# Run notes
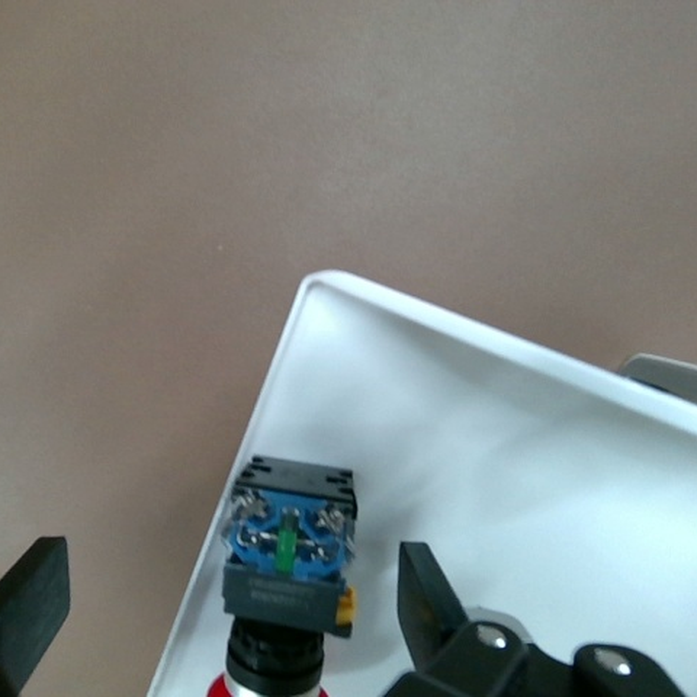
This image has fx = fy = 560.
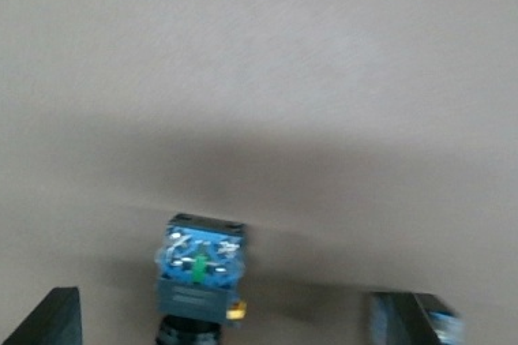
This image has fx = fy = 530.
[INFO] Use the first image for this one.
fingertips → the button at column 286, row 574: 1.8 centimetres
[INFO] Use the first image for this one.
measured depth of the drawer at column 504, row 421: 17.0 centimetres
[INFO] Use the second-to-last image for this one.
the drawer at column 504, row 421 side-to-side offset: right by 8.1 centimetres
